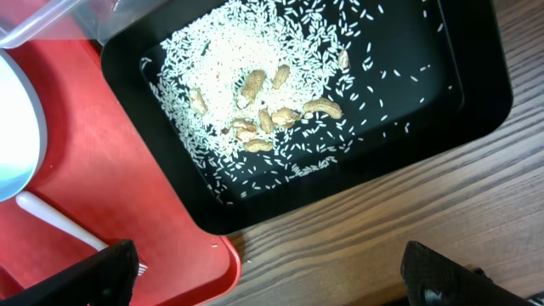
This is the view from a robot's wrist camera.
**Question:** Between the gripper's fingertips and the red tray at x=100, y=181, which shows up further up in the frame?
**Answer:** the red tray at x=100, y=181

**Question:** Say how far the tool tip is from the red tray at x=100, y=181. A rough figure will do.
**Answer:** roughly 0.26 m

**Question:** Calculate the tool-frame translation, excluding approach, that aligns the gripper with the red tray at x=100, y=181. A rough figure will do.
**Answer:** left 0.18 m / down 0.08 m

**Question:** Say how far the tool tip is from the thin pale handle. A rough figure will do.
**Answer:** roughly 0.32 m

